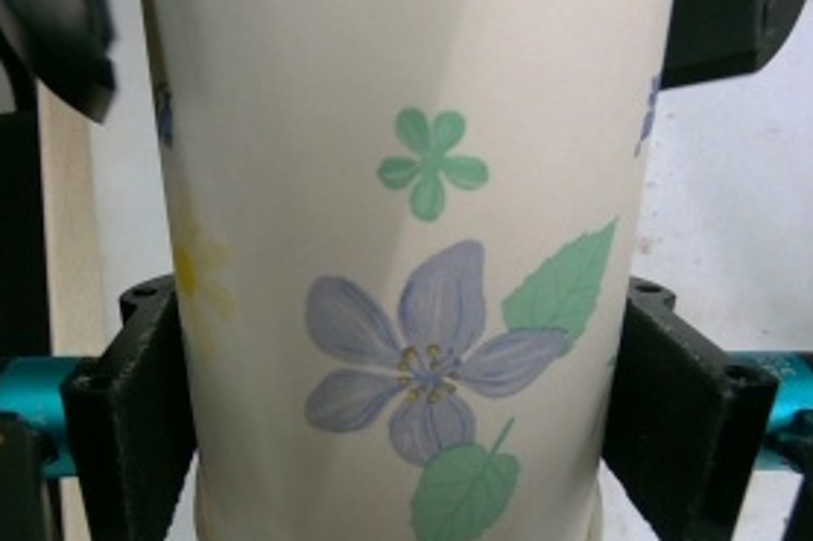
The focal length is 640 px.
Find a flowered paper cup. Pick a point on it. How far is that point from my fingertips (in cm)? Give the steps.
Where the fingertips would meet: at (388, 387), depth ≈ 11.2 cm
Flowered paper cup: at (405, 135), depth ≈ 6.1 cm
Forward = object depth − fingertip depth = 6.1 − 11.2 = -5.1 cm
Right of the fingertips ≈ -0.2 cm
Down from the fingertips ≈ -2.7 cm
Straight-line distance = √(forward² + right² + down²) = √((-5.1)² + (-0.2)² + (-2.7)²) = 5.8 cm
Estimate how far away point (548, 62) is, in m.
0.06
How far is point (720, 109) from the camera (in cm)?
25.4
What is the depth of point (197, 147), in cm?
6.9
